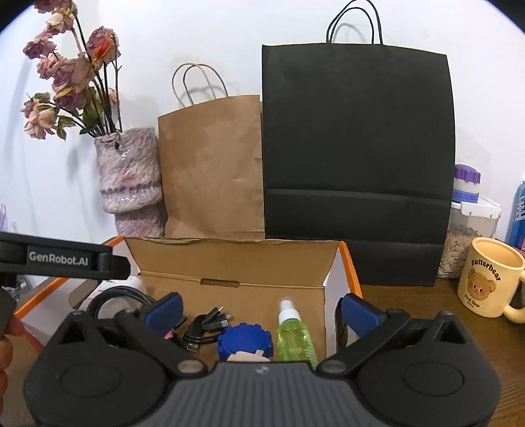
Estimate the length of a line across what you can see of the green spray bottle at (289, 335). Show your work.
Actual span ~ 3.1 cm
Edge pixels: (276, 340), (308, 330)
Apparent span = sqrt((308 - 276)**2 + (340 - 330)**2) = 34 px
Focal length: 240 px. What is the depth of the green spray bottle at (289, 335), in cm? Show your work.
Distance from the camera = focal length * actual span / apparent span = 240 * 3.1 / 34 = 21.9 cm
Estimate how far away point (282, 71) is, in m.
0.255
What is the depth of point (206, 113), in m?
0.352
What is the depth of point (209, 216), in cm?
39.5
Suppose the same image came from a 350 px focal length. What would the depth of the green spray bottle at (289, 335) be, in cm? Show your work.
Distance from the camera = focal length * actual span / apparent span = 350 * 3.1 / 34 = 31.9 cm
